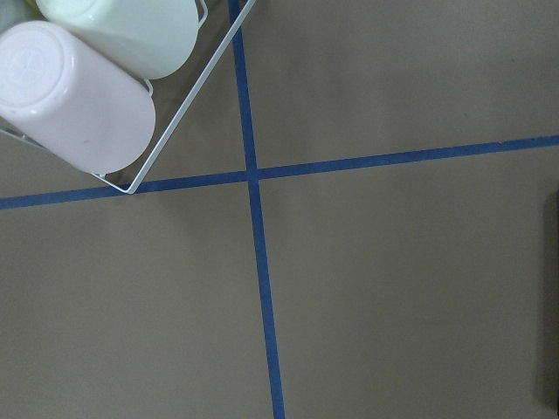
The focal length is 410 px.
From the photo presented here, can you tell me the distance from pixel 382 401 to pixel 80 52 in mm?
357

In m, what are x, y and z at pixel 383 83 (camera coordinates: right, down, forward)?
(0.097, -0.122, 0.384)

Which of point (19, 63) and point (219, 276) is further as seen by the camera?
point (219, 276)

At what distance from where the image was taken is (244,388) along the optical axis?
0.365 m

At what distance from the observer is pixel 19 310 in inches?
14.36

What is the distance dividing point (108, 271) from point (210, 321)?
0.103m

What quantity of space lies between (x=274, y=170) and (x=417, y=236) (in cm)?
14.5

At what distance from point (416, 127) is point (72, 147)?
291 millimetres

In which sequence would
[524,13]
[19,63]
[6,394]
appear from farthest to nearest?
[524,13] → [6,394] → [19,63]

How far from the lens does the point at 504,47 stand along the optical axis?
1.275ft

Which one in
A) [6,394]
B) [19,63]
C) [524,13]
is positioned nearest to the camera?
[19,63]

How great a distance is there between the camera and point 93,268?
368 millimetres

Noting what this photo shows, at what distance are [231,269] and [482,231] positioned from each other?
23.5cm

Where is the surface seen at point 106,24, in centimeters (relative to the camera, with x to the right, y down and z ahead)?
(-9.7, -10.4, 22.6)

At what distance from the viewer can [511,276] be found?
0.375 metres

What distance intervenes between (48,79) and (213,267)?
0.688ft

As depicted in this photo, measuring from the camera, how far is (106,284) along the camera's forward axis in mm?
368

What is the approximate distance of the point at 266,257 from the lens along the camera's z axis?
1.221ft

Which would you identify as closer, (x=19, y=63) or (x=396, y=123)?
(x=19, y=63)

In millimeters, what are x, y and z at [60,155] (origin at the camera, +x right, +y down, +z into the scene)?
(-138, -35, 255)

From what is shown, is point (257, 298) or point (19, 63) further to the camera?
point (257, 298)

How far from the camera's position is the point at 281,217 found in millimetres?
375

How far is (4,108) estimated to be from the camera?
20.8 centimetres
